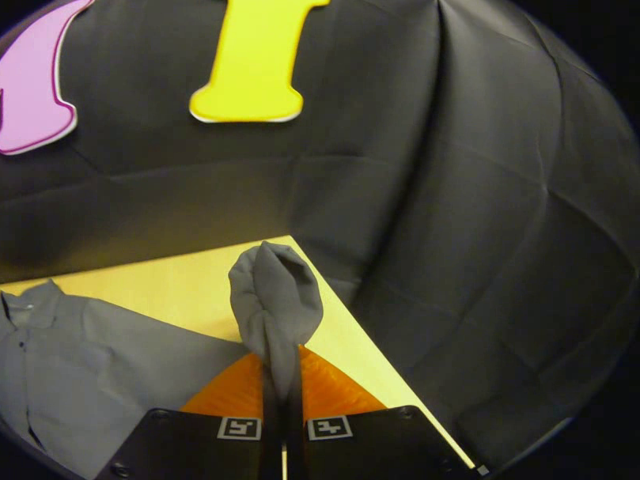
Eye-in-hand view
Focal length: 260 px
(1) Order pixel x=360, y=258 and pixel x=458, y=208 by distance to the camera: which is closest?
Solution: pixel x=458, y=208
(2) What's the range from the camera to pixel x=207, y=85?
Solution: approximately 269 millimetres
(3) How far away from the viewer does pixel x=178, y=245 sit?
Solution: approximately 447 millimetres
(4) What depth does the camera see pixel x=101, y=111 at?
Solution: approximately 199 millimetres
